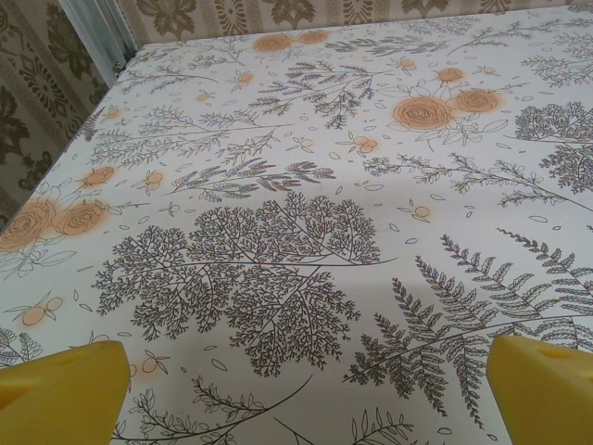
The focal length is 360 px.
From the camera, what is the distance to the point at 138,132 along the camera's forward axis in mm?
288

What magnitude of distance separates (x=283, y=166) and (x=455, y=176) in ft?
0.35

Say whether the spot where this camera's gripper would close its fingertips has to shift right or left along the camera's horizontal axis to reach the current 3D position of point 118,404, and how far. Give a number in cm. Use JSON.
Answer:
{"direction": "left", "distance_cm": 4.8}

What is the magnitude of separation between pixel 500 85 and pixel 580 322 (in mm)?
187

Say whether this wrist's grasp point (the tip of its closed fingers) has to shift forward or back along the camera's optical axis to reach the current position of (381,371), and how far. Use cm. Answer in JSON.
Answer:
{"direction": "forward", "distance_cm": 5.7}

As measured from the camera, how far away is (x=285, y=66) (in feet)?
1.07

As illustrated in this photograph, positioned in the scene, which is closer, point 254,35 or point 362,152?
point 362,152

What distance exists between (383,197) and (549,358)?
0.14 meters

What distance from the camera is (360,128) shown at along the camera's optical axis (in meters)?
0.26

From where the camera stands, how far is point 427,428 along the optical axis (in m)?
0.14

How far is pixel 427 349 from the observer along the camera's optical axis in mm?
154

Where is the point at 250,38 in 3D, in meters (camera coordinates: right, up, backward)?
(-0.051, 0.191, -0.371)

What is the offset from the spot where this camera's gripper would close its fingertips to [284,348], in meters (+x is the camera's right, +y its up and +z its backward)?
(-0.008, -0.022, -0.069)

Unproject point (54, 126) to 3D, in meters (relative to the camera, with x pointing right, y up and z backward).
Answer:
(-0.249, 0.098, -0.362)

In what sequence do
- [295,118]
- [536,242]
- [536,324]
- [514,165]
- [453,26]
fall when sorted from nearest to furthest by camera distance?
[536,324] → [536,242] → [514,165] → [295,118] → [453,26]

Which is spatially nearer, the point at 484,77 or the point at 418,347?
the point at 418,347

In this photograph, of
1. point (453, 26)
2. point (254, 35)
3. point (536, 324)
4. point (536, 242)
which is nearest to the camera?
point (536, 324)

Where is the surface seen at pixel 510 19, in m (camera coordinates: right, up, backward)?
(0.194, 0.188, -0.329)

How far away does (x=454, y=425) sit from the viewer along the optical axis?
135 mm

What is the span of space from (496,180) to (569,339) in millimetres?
95

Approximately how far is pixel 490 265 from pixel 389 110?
5.46 inches

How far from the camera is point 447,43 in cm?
31.5

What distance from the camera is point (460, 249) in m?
0.18

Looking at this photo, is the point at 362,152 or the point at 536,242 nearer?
the point at 536,242

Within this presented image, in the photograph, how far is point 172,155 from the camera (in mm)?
262

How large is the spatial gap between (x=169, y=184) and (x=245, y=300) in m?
0.11

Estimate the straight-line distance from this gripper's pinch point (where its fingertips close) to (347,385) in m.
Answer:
0.07
